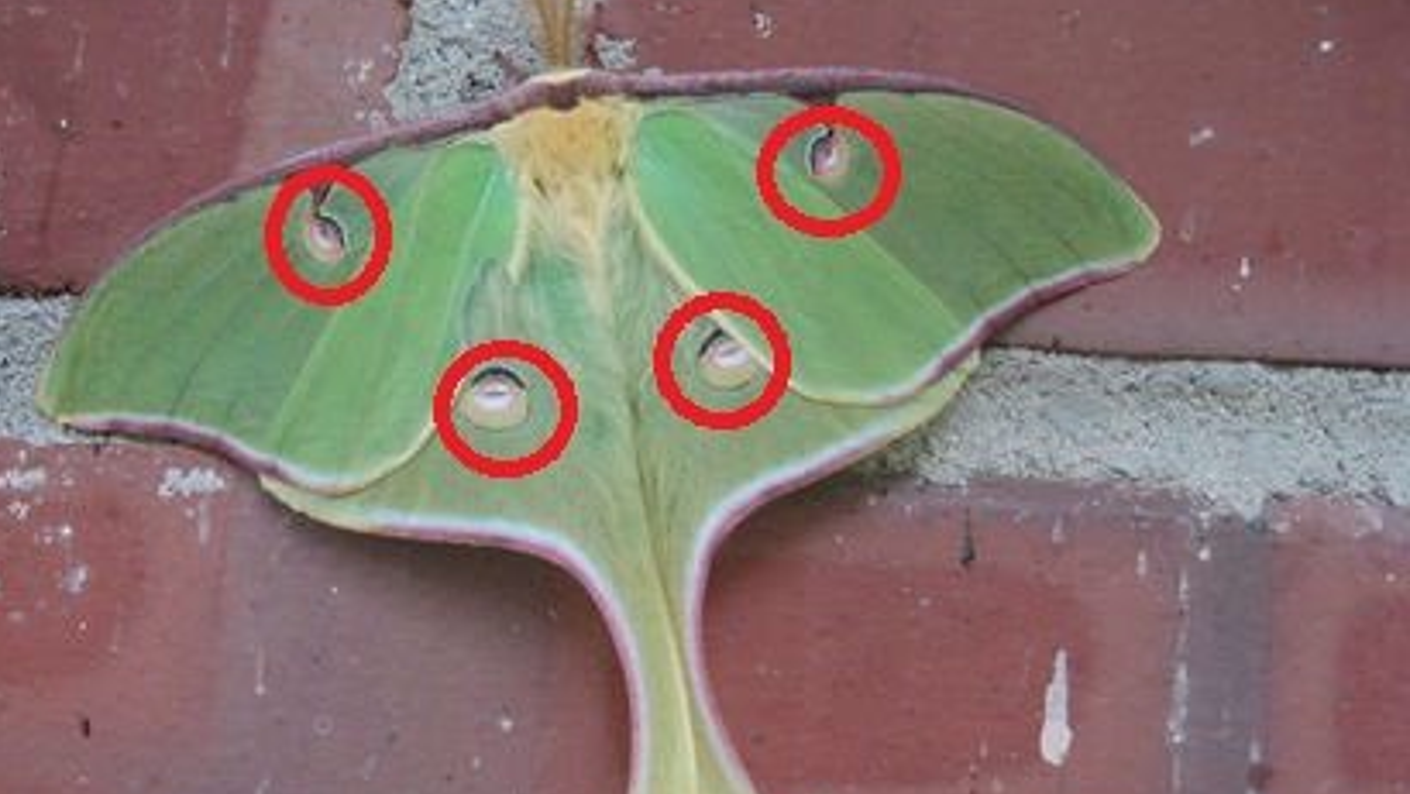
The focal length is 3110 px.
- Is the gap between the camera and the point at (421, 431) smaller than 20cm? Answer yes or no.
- No.
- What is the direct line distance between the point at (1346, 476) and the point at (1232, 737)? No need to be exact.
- Around 3cm.
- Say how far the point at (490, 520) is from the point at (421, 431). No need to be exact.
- Around 1cm.
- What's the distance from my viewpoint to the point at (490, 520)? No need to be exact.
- Around 27cm.
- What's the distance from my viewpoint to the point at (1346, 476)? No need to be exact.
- Around 29cm.
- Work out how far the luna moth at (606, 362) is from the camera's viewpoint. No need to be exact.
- Around 27cm.
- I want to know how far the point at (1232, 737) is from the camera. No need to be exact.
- Around 29cm.
